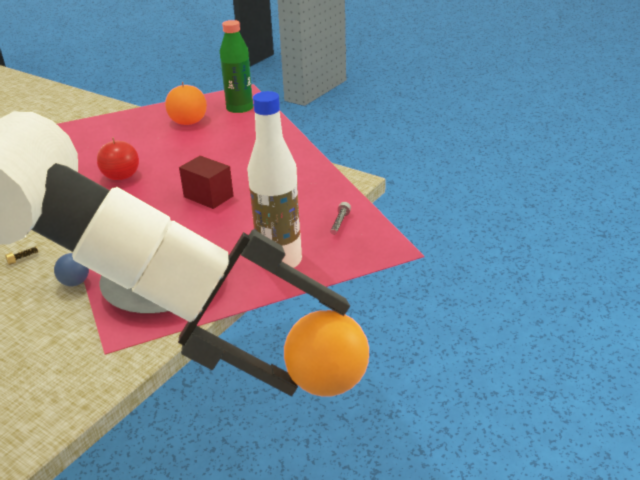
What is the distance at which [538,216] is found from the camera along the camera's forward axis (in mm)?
2278

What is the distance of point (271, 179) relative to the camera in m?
0.86

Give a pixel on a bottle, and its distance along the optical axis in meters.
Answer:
[274,180], 0.859 meters

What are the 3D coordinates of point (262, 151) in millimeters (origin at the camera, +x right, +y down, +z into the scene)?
(-68, -105, 851)

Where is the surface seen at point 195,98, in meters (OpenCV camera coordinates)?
(-0.222, -0.252, 1.277)

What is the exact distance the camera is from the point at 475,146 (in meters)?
2.69

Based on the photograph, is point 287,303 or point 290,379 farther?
point 287,303

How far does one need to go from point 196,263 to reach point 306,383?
0.14 metres

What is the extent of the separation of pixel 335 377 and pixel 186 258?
15.7cm

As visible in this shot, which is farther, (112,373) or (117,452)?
(117,452)

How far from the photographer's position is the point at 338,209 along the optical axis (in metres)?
1.04

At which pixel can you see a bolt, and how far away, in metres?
[342, 212], 1.024 metres

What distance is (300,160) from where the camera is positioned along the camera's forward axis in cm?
118.7

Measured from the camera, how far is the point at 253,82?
3.29m

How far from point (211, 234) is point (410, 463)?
0.77m

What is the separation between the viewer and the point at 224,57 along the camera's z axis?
4.249 feet

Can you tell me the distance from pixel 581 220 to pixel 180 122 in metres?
1.45

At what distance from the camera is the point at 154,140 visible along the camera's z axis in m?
1.27

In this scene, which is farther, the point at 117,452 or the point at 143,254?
the point at 117,452
